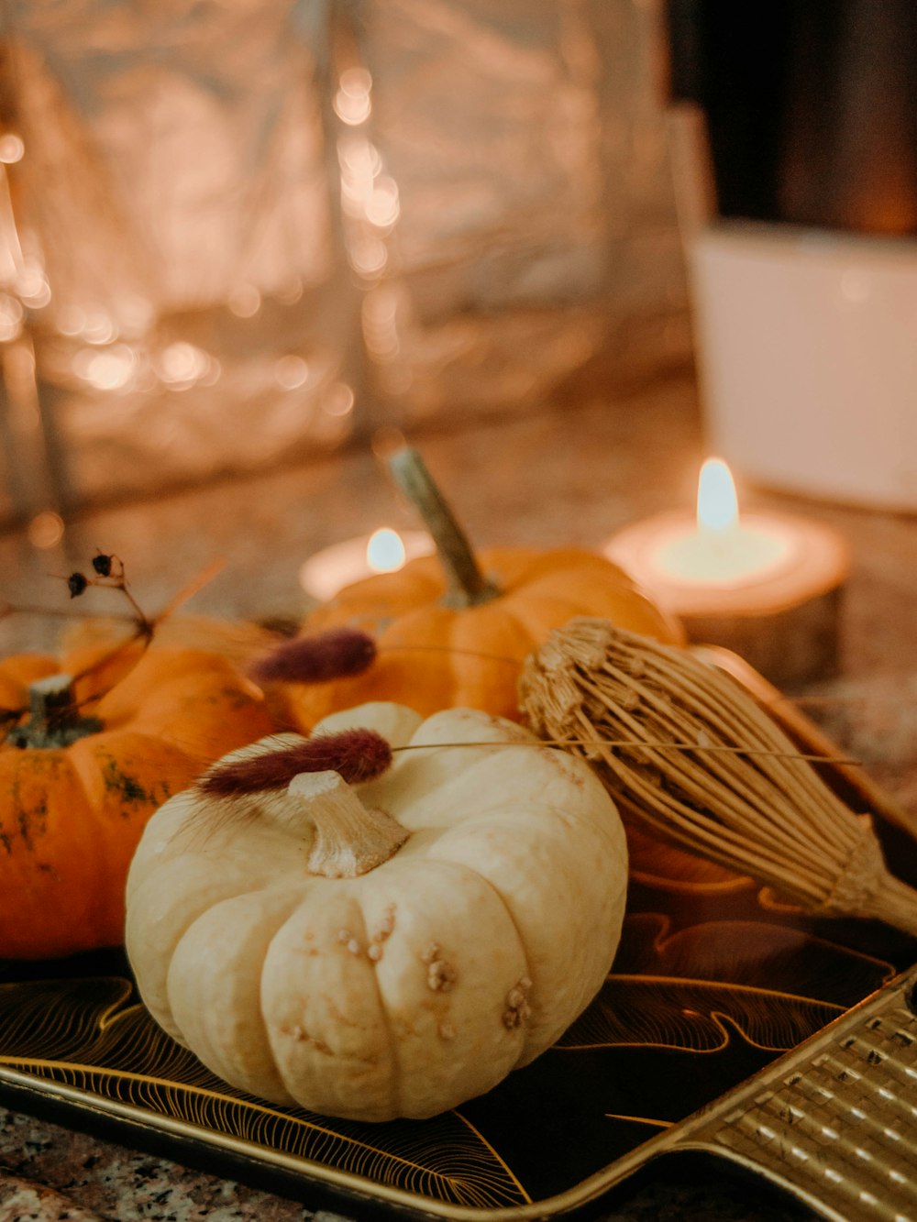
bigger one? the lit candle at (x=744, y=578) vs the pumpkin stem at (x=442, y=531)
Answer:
the lit candle
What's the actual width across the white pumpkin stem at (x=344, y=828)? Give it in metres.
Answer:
0.015 metres
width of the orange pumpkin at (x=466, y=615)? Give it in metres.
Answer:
0.083 metres
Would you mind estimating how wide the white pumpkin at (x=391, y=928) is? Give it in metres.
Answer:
0.092 metres
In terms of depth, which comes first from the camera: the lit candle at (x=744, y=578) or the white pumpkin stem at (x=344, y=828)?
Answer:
the white pumpkin stem
